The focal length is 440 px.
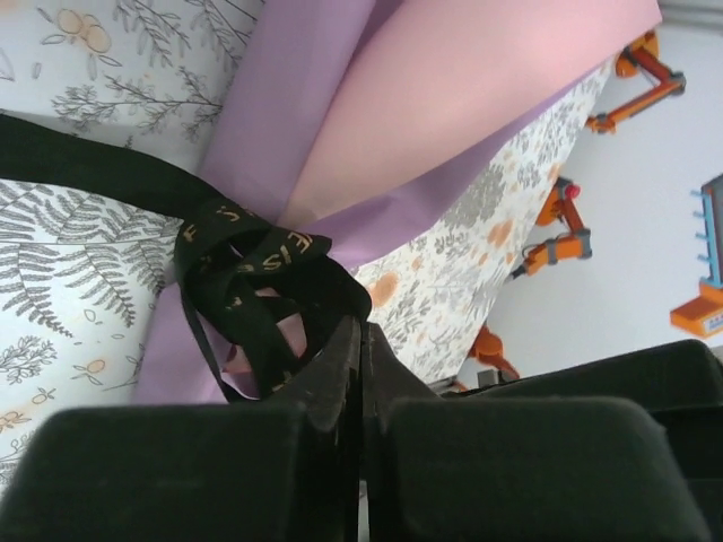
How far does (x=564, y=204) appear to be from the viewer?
782 millimetres

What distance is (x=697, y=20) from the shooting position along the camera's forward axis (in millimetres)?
688

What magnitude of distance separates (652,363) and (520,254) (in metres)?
0.702

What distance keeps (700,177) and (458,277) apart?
44.0cm

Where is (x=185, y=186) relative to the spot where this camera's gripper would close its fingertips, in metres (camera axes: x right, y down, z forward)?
(-0.084, -0.060, 0.062)

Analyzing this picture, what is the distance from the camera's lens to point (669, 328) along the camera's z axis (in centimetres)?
68.5

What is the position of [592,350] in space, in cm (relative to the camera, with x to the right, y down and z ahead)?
(39.5, 13.2, 73.8)

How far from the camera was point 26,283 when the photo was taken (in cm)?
19.1

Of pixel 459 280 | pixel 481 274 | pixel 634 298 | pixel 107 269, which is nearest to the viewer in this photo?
pixel 107 269

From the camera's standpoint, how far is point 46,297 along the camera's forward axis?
0.200 m

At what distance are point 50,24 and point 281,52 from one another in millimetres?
85

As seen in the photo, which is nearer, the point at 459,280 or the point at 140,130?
the point at 140,130

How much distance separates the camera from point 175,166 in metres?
0.212

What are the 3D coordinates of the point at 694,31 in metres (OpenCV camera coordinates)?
(0.537, -0.384, 0.700)

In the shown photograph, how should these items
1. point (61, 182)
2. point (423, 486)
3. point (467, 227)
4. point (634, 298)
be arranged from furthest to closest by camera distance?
point (634, 298), point (467, 227), point (61, 182), point (423, 486)

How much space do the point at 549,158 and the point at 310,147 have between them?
54.9 cm

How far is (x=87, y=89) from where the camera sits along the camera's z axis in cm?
17.6

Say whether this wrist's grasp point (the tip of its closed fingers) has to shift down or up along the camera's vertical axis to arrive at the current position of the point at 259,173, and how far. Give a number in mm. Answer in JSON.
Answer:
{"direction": "up", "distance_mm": 66}

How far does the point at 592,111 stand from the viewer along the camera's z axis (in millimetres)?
768

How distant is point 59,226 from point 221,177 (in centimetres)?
7.3

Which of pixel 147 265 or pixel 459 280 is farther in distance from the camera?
pixel 459 280

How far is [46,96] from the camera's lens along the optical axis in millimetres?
167

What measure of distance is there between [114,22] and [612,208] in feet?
2.539

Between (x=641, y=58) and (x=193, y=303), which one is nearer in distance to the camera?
(x=193, y=303)

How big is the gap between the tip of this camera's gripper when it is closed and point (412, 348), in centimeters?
43.5

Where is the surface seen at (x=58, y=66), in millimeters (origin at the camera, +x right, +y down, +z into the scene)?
(-113, -78, 166)

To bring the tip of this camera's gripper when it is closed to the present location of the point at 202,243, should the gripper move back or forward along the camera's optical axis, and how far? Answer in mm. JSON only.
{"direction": "forward", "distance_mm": 43}
